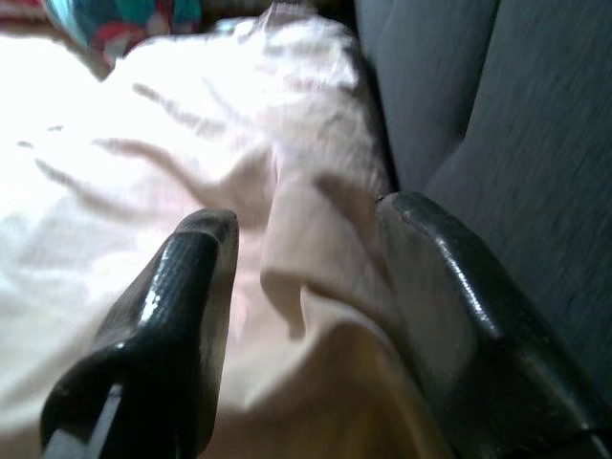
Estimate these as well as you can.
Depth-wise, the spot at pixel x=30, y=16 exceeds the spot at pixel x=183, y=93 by fifty-three centimetres.
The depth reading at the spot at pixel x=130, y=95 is forty-two centimetres.
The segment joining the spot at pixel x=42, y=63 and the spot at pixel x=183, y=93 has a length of sixty-one centimetres.
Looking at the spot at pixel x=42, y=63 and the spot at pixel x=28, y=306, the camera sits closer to the spot at pixel x=28, y=306.
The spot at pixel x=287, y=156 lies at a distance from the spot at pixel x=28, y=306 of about seventeen centimetres.
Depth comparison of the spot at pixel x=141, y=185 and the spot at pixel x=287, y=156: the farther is the spot at pixel x=141, y=185.
